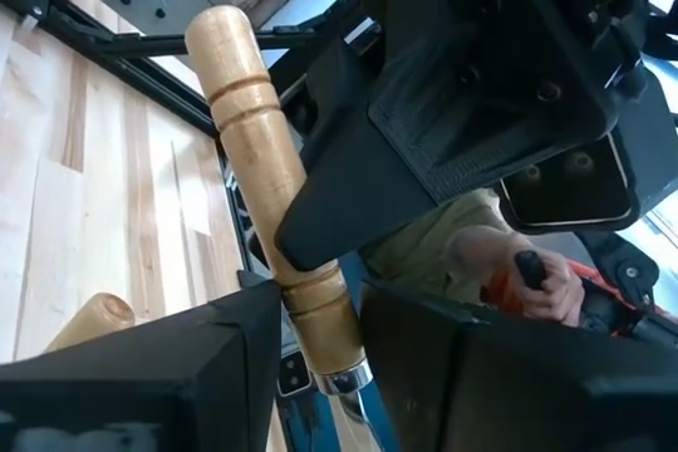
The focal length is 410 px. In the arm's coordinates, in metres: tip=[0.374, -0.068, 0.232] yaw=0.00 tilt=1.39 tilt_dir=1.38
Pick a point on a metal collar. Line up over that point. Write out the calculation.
Metal collar: pixel (345, 379)
Spot straight below the gripper: (321, 300)
Error right in the picture ≈ 0.013 m
Error up in the picture ≈ -0.016 m
Picture right, in the arm's axes = (cos(yaw), sin(yaw)) = (cos(0.00), sin(0.00)) = (1.000, 0.000)
Picture up, in the arm's axes = (-sin(yaw), cos(yaw)) = (0.000, 1.000)
Move = error right × picture right + error up × picture up = 0.013 × (1.000, 0.000) + (-0.016) × (0.000, 1.000) = (0.013, -0.016) m
Goal = tip + move = (0.374, -0.068) + (0.013, -0.016) = (0.387, -0.084) m
Length of the move = √(0.013² + (-0.016)²) = 0.021 m
Already lined up (within 0.02 m)? 0.021 ≥ 0.02, so no
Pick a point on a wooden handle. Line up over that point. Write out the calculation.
Wooden handle: pixel (258, 139)
Spot straight below the gripper: (321, 300)
Error right in the picture ≈ -0.040 m
Error up in the picture ≈ 0.014 m
Picture right, in the arm's axes = (cos(yaw), sin(yaw)) = (cos(0.00), sin(0.00)) = (1.000, 0.000)
Picture up, in the arm's axes = (-sin(yaw), cos(yaw)) = (0.000, 1.000)
Move = error right × picture right + error up × picture up = -0.040 × (1.000, 0.000) + 0.014 × (0.000, 1.000) = (-0.040, 0.014) m
Goal = tip + move = (0.374, -0.068) + (-0.040, 0.014) = (0.334, -0.054) m
Length of the move = √((-0.040)² + 0.014²) = 0.042 m
Already lined up (within 0.02 m)? 0.042 ≥ 0.02, so no
